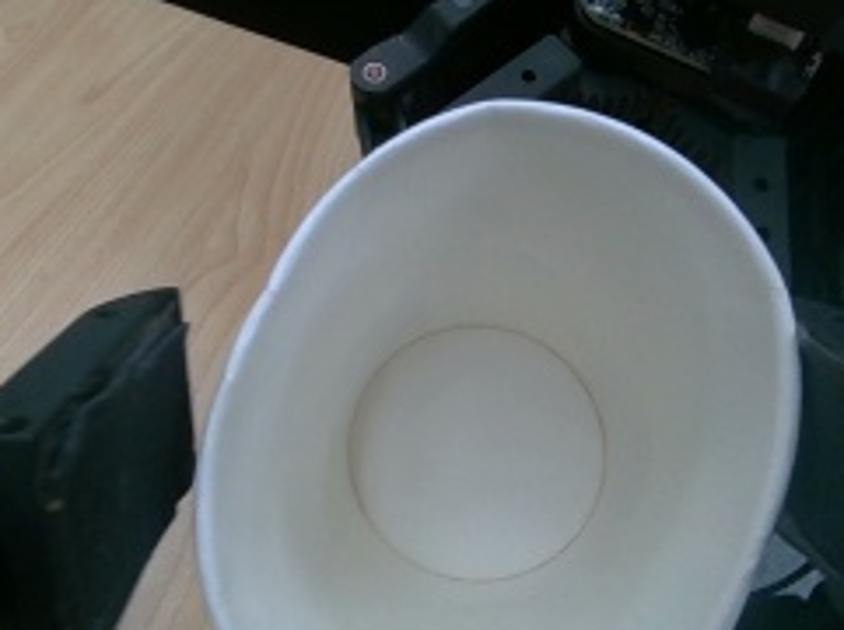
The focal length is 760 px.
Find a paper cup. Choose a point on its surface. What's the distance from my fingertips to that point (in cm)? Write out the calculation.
Where the fingertips would meet: pixel (484, 360), depth ≈ 11.2 cm
Paper cup: pixel (502, 432), depth ≈ 11.6 cm
Forward = object depth - fingertip depth = 11.6 - 11.2 = 0.4 cm
Right of the fingertips ≈ 0.3 cm
Down from the fingertips ≈ 1.1 cm
Straight-line distance = sqrt(forward^2 + right^2 + down^2) = sqrt(0.4^2 + 0.3^2 + 1.1^2) = 1.2 cm
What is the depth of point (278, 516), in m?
0.096
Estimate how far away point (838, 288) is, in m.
0.138
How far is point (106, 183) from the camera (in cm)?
35.7
